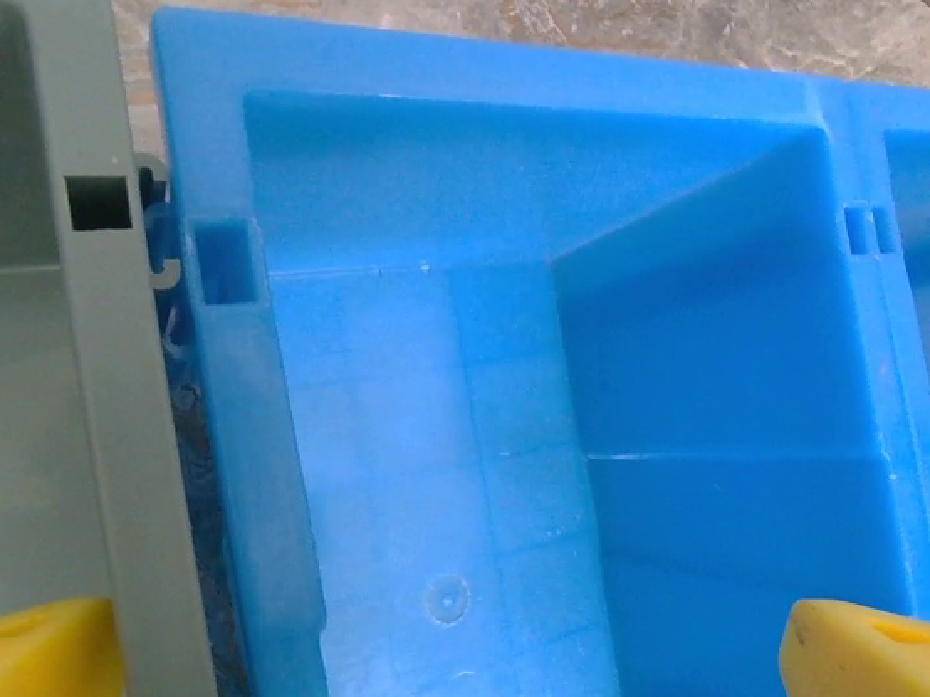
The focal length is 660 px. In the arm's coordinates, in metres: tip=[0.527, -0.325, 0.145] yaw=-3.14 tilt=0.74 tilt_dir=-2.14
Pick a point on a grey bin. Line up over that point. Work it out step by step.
Grey bin: pixel (39, 464)
Spot straight below the gripper: (285, 561)
Offset right in the image ~ -0.065 m
Offset up in the image ~ 0.027 m
Image right, in the arm's axes = (cos(yaw), sin(yaw)) = (cos(-3.14), sin(-3.14)) = (-1.000, -0.002)
Image up, in the arm's axes = (-sin(yaw), cos(yaw)) = (0.002, -1.000)
Move = offset right * image right + offset up * image up = -0.065 * (-1.000, -0.002) + 0.027 * (0.002, -1.000) = (0.065, -0.027) m
Goal = tip + move = (0.527, -0.325) + (0.065, -0.027) = (0.592, -0.352) m
Length of the move = sqrt(0.065**2 + (-0.027)**2) = 0.070 m
Lined up to begin with (within 0.02 m)? 0.070 >= 0.02, so no
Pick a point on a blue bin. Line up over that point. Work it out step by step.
Blue bin: pixel (568, 388)
Spot straight below the gripper: (285, 561)
Offset right in the image ~ 0.100 m
Offset up in the image ~ 0.058 m
Image right, in the arm's axes = (cos(yaw), sin(yaw)) = (cos(-3.14), sin(-3.14)) = (-1.000, -0.002)
Image up, in the arm's axes = (-sin(yaw), cos(yaw)) = (0.002, -1.000)
Move = offset right * image right + offset up * image up = 0.100 * (-1.000, -0.002) + 0.058 * (0.002, -1.000) = (-0.100, -0.058) m
Goal = tip + move = (0.527, -0.325) + (-0.100, -0.058) = (0.427, -0.383) m
Length of the move = sqrt((-0.100)**2 + (-0.058)**2) = 0.116 m
Lined up to begin with (within 0.02 m)? 0.116 >= 0.02, so no
